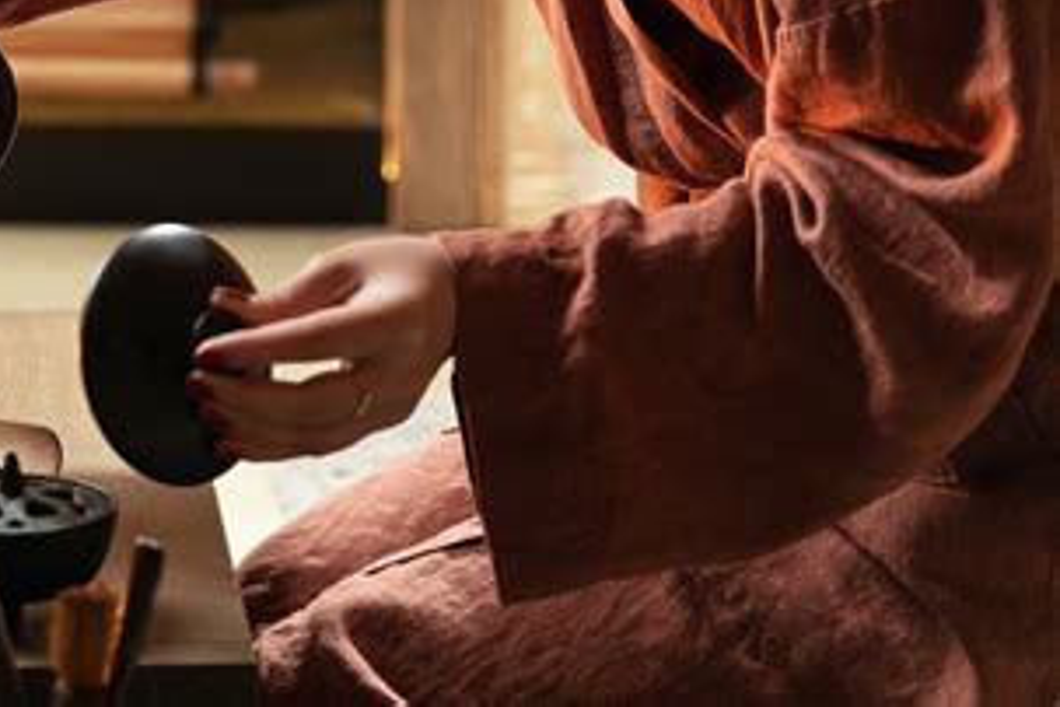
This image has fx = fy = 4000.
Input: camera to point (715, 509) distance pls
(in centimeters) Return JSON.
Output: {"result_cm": 178.9}
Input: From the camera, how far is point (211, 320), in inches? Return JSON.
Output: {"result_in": 68.6}
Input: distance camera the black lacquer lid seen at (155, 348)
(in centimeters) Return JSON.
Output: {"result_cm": 174.3}
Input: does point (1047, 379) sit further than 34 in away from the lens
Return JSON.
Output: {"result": true}
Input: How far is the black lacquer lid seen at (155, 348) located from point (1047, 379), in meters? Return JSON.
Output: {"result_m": 0.461}
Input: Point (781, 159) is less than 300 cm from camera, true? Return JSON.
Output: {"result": true}
